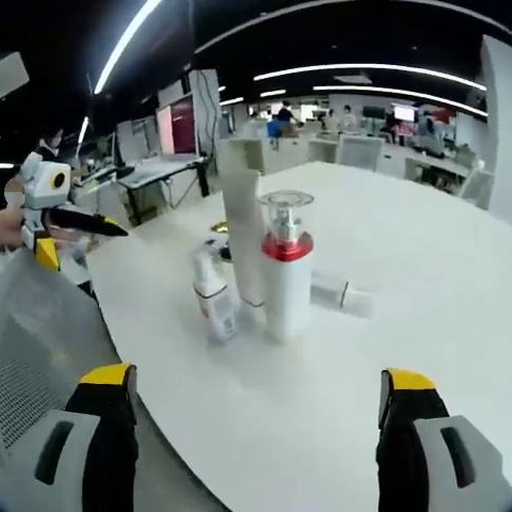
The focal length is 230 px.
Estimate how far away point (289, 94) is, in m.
4.38
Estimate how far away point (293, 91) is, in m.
4.31
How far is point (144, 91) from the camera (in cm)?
59.8
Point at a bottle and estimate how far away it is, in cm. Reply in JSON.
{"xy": [210, 287], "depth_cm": 21.1}
